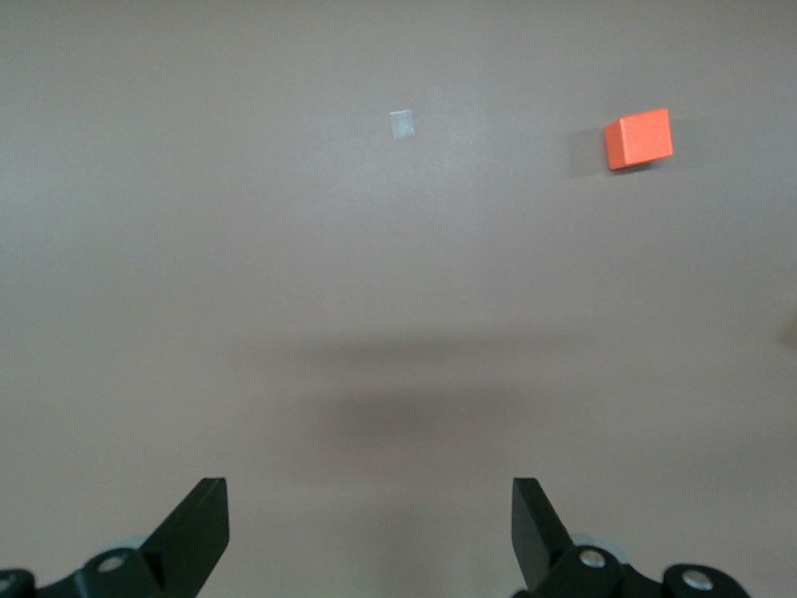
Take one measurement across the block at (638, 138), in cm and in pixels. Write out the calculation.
Real size ≈ 5.0 cm
Edge pixels: (634, 115), (643, 162)
Size in pixels = √((643 - 634)² + (162 - 115)²) = 48 px
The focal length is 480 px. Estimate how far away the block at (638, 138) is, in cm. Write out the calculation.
Depth = focal length · real size / size in pixels = 480 · 5.0 / 48 = 50.0 cm
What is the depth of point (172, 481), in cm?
63.3
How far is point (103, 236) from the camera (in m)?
0.59
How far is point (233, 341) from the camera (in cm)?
60.1
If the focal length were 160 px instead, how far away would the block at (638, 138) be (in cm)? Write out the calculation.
Depth = focal length · real size / size in pixels = 160 · 5.0 / 48 = 16.7 cm
